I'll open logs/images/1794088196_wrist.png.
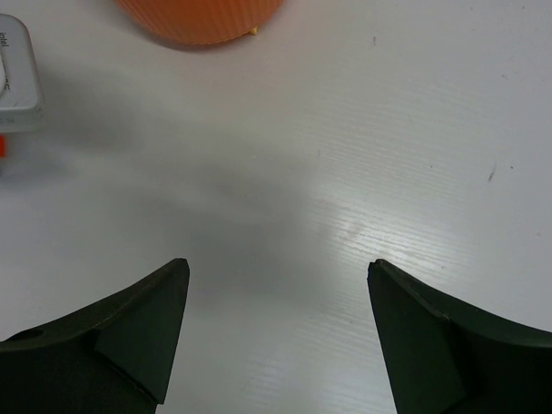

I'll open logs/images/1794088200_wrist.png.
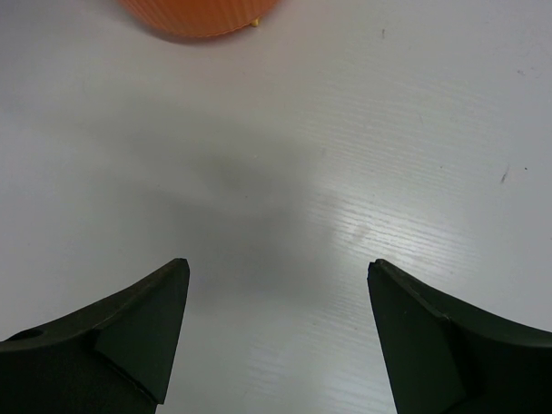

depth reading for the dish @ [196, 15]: 203 mm.
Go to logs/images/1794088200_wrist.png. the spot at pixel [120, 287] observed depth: 264 mm.
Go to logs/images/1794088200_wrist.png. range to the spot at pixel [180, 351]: 263 mm.
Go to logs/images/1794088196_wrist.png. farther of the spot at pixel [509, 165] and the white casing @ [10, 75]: The spot at pixel [509, 165].
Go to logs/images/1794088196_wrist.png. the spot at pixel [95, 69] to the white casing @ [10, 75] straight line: 149 mm.
